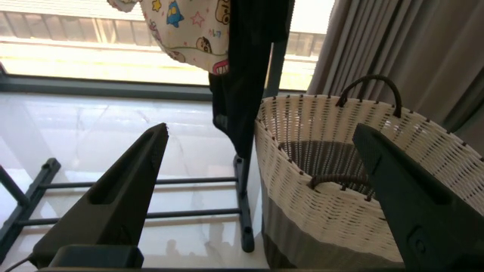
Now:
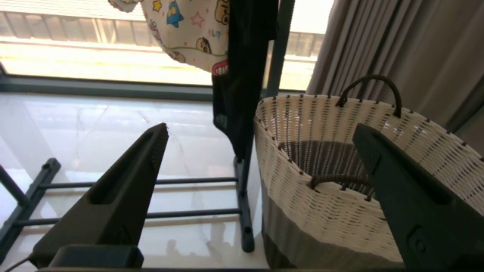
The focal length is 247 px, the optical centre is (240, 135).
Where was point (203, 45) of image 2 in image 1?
[203, 45]
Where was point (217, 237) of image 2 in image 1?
[216, 237]
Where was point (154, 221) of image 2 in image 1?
[154, 221]
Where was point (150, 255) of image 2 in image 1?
[150, 255]
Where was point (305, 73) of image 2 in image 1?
[306, 73]
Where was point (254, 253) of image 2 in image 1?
[254, 253]
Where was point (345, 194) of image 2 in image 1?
[345, 194]
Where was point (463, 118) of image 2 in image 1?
[463, 118]
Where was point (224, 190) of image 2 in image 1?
[224, 190]
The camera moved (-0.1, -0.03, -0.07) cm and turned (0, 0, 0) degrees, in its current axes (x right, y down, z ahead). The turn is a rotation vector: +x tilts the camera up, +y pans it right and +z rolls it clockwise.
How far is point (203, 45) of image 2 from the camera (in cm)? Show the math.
Match in image 1: (203, 45)
Lens distortion: small
With the camera's turn undone = (203, 45) rotated by (0, 0, 0) degrees = (203, 45)
Disparity in x = 203 − 203 = 0 px, too small to triangulate
Depth by eye ≈ 122.9 cm
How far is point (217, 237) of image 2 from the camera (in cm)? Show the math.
Match in image 1: (216, 237)
Lens distortion: small
With the camera's turn undone = (216, 237) rotated by (0, 0, 0) degrees = (216, 237)
Disparity in x = 216 − 217 = -1 px, too small to triangulate
Depth by eye ≈ 131.4 cm
